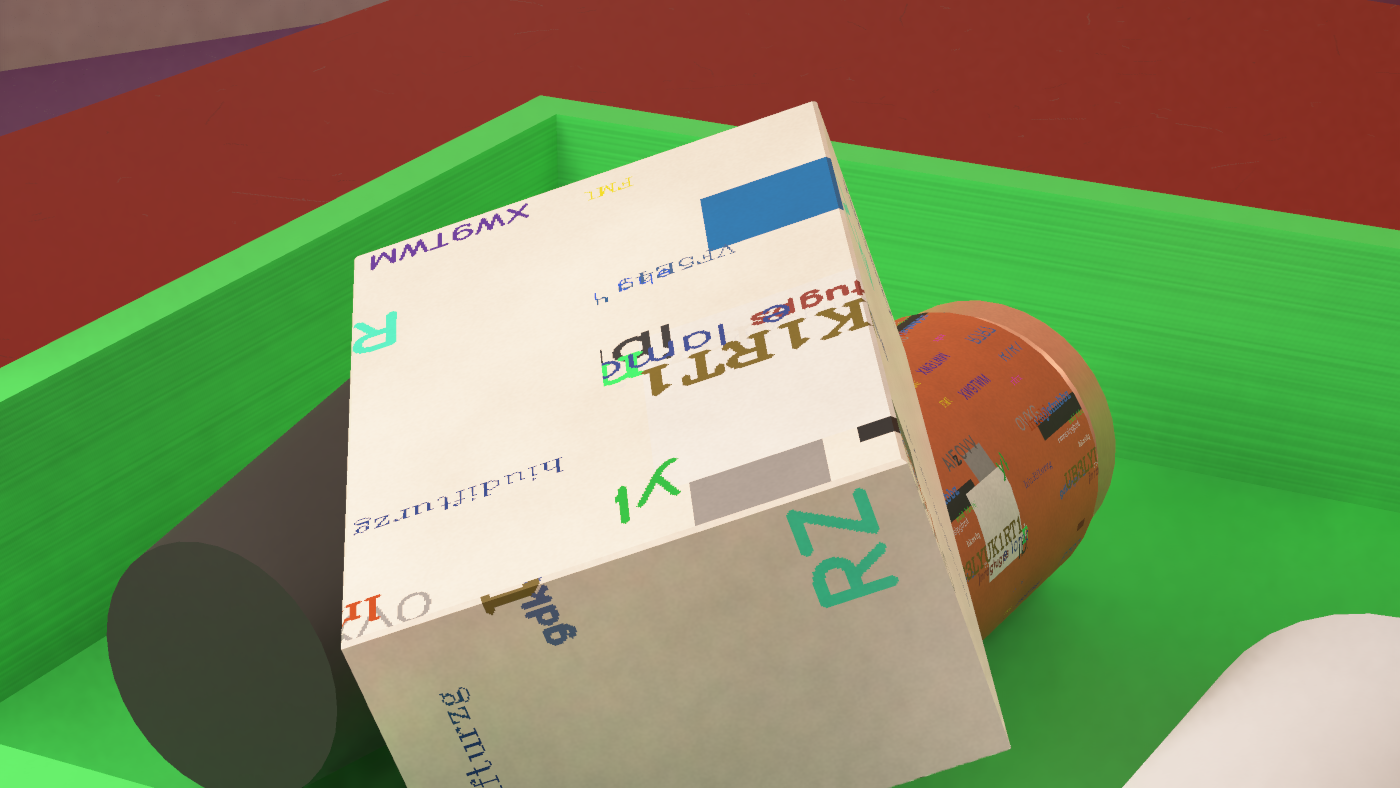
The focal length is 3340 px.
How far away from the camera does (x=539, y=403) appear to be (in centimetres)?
61.0

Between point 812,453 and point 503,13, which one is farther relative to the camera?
point 503,13

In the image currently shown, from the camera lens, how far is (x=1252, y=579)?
83.1 centimetres

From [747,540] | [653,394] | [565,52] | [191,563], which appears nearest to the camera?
[747,540]

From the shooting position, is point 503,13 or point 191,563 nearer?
point 191,563

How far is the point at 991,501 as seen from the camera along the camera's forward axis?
74.8 cm

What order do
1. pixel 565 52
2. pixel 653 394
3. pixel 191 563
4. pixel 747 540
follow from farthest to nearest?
pixel 565 52
pixel 191 563
pixel 653 394
pixel 747 540

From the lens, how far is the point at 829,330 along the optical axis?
59.7 centimetres

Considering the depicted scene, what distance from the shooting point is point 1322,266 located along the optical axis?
2.805ft

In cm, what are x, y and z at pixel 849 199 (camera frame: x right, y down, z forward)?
(3.1, -4.0, 68.1)

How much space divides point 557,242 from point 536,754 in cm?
12.6

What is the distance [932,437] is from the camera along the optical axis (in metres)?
0.745

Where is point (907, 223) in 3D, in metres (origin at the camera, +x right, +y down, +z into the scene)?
(0.057, -0.047, 0.910)

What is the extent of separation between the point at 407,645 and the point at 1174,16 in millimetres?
813

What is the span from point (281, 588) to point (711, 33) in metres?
0.653

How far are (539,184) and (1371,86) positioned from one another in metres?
0.405

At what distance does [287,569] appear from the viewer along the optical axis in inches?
26.88

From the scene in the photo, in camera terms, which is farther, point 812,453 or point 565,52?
point 565,52

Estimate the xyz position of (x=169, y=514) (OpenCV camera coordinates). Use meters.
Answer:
(-0.131, 0.030, 0.822)

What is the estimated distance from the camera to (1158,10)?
132.5 cm

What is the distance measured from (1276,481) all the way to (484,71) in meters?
0.463

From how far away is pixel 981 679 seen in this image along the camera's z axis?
0.575m

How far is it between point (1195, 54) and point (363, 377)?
68.7cm
